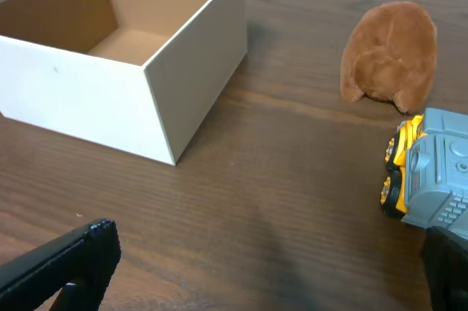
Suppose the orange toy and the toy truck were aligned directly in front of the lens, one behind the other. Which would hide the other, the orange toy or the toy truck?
the toy truck
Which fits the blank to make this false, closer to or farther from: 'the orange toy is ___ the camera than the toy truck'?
closer to
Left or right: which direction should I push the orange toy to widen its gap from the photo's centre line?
right
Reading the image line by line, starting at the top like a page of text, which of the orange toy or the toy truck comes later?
the toy truck
